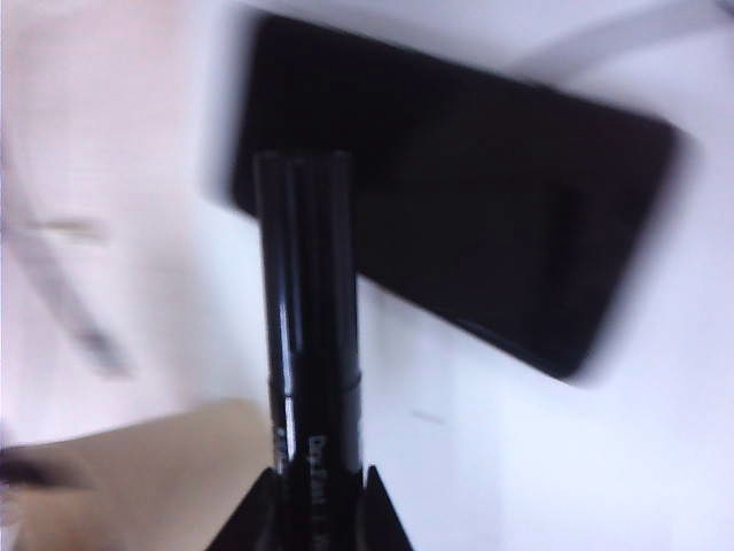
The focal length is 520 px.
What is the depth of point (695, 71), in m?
0.144
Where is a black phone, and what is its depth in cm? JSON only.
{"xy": [506, 192], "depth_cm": 16.6}
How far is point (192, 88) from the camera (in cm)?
25.4
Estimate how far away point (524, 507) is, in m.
0.188
